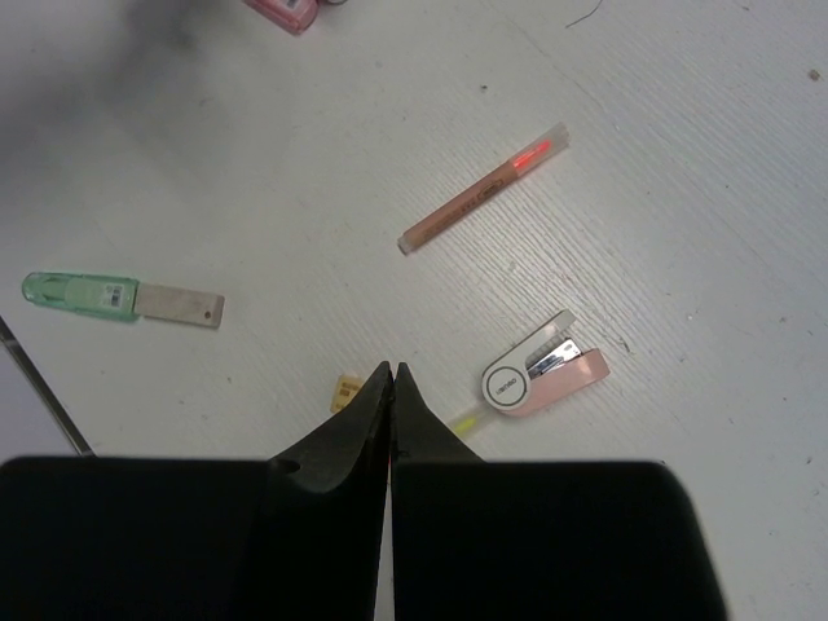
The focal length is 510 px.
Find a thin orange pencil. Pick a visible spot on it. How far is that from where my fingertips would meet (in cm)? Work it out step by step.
Where the fingertips would meet: at (392, 374), depth ≈ 14.9 cm
Thin orange pencil: at (481, 189), depth ≈ 29.8 cm
Ahead = object depth − fingertip depth = 29.8 − 14.9 = 14.9 cm
Right of the fingertips ≈ 4.6 cm
Down from the fingertips ≈ -9.2 cm
Distance = √(ahead² + right² + down²) = √(14.9² + 4.6² + (-9.2)²) = 18.1 cm
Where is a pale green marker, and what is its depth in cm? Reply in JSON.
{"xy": [119, 298], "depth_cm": 31.9}
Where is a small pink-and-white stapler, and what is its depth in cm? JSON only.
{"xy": [544, 379], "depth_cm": 26.9}
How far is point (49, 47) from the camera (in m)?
0.363
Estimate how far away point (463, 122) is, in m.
0.314
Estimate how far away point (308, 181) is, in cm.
32.4
